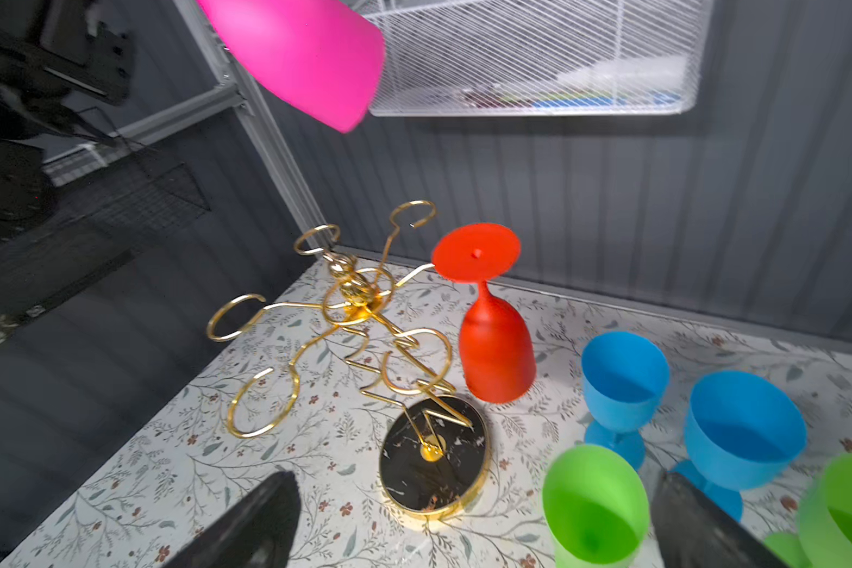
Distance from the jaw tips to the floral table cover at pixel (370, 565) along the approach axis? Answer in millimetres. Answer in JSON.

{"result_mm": 187}

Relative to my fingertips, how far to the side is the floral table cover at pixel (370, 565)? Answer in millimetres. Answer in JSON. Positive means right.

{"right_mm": -122}

